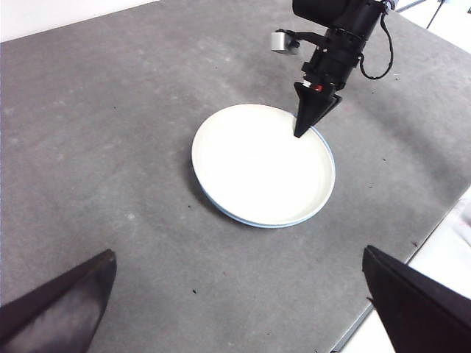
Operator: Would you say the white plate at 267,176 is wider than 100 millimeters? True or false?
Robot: true
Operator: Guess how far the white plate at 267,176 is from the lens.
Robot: 497 millimeters
